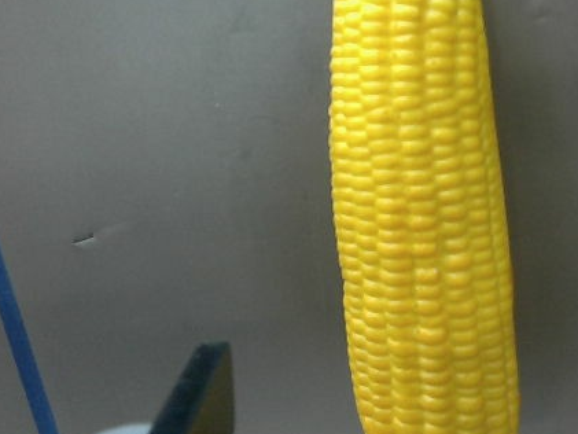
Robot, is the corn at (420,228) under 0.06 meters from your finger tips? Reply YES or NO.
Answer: YES
